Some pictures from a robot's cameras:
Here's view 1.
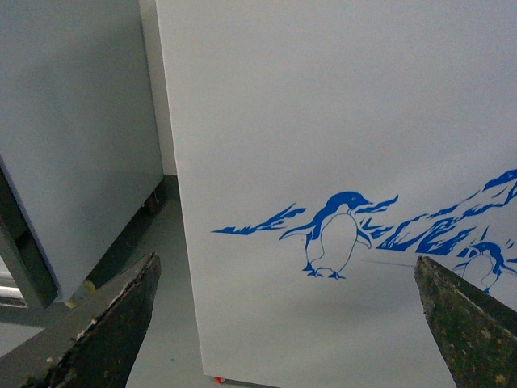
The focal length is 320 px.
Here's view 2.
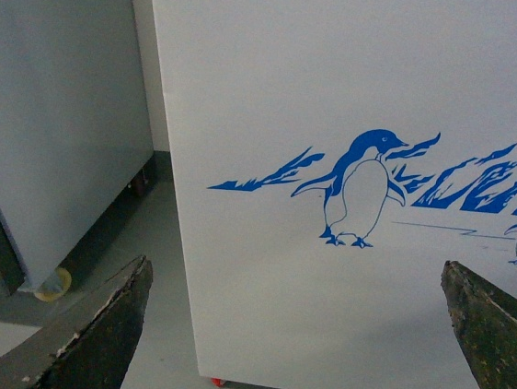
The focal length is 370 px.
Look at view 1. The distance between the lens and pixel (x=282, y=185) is 35.1 cm.
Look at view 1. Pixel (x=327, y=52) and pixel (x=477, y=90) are 13.3 cm apart.
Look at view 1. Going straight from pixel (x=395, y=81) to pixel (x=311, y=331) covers 35.3 cm.
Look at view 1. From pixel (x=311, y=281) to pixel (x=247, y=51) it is 28.2 cm.
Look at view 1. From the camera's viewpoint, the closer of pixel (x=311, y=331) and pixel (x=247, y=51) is pixel (x=247, y=51).
